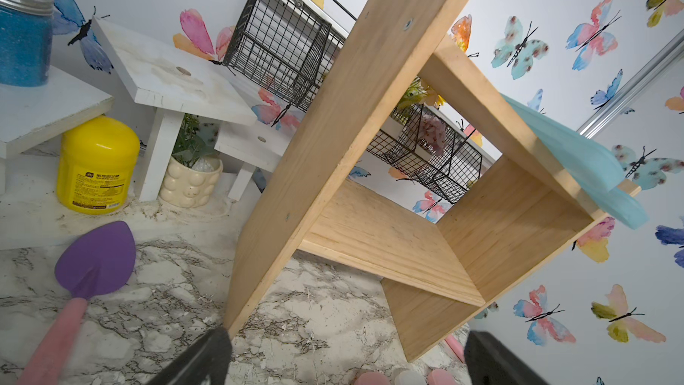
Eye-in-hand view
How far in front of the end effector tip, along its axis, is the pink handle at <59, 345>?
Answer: 99 millimeters
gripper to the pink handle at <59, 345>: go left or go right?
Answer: left
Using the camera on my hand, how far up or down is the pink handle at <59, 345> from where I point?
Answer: down: 143 millimeters
